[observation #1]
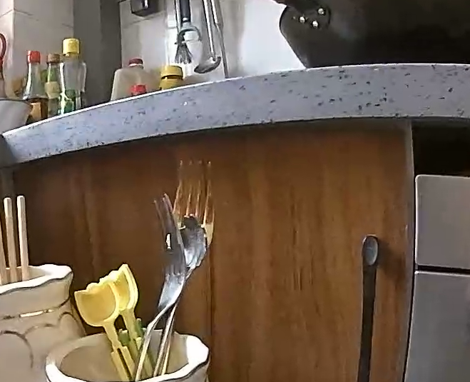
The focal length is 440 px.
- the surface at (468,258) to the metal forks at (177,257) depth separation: 8.7 centimeters
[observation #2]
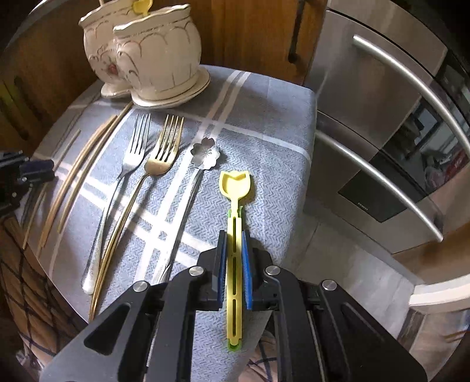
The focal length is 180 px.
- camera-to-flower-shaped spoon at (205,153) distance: 15.6 centimeters
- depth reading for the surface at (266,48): 25.8 centimeters
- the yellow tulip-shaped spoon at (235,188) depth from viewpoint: 14.4 centimeters
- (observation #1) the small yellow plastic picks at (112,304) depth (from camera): 22.7 centimeters
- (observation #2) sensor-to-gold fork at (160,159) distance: 15.8 centimeters
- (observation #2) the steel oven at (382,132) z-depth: 24.6 centimeters
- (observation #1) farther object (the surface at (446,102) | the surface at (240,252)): The surface at (240,252)
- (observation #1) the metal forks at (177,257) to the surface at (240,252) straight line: 17.1 centimeters
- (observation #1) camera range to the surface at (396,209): 34.6 centimeters
